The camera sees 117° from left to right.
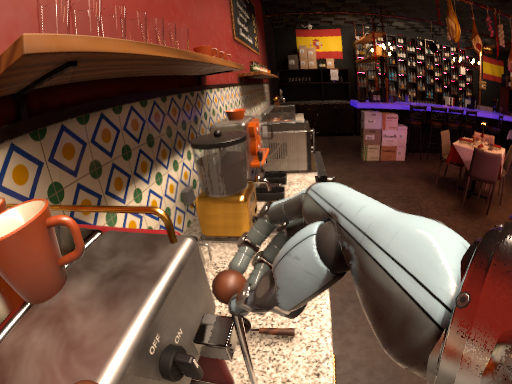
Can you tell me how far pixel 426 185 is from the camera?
10.731 ft

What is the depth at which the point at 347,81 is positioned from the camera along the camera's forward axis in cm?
607.0

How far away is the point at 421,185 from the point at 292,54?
4.978m

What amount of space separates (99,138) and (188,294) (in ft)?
1.894

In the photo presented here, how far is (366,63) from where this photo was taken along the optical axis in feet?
18.752

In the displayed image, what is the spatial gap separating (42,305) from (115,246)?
0.101m

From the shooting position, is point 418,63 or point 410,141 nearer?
point 410,141

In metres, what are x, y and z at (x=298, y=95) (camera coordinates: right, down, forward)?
(1.204, -2.733, 6.700)

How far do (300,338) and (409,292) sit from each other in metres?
0.637

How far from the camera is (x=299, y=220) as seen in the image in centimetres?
19.5

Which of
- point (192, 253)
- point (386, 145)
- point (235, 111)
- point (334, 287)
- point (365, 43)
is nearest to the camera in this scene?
point (192, 253)

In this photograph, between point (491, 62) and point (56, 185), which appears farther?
point (491, 62)

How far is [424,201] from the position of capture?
2.851 m

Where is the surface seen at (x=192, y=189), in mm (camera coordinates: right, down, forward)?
(-292, -11, 1132)

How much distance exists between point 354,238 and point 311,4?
553.4cm

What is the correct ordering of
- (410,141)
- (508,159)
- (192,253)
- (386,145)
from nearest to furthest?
(192,253)
(508,159)
(386,145)
(410,141)

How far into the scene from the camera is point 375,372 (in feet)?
3.628

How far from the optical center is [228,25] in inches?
71.65

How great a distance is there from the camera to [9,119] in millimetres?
310

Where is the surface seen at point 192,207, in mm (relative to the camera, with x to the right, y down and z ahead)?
(-312, 76, 1207)

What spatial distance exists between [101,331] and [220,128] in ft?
3.720

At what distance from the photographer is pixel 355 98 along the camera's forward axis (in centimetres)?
641.5
